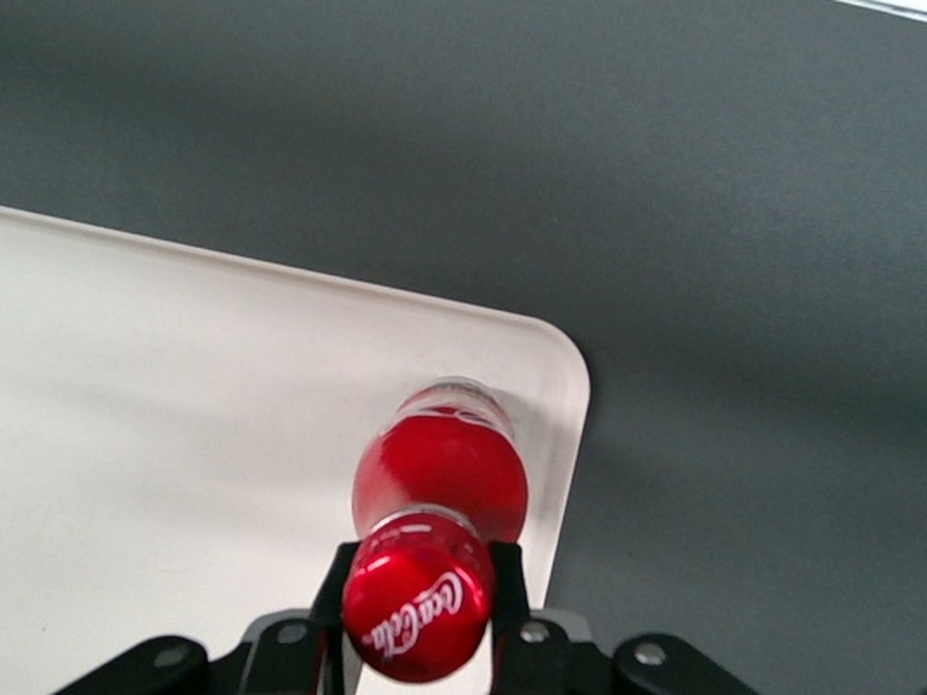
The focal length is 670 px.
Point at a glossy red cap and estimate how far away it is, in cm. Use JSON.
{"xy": [416, 617], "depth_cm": 11.6}
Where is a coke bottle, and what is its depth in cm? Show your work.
Location: (439, 475)
Endpoints: (355, 522), (517, 537)
Apparent size = sqrt((517 - 355)**2 + (537 - 522)**2) = 163 px
Physical size ~ 4.2 cm
Distance = focal length * physical size / apparent size = 670 * 4.2 / 163 = 17.3 cm
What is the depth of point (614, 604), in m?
0.32
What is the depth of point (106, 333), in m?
0.32
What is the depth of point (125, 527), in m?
0.32
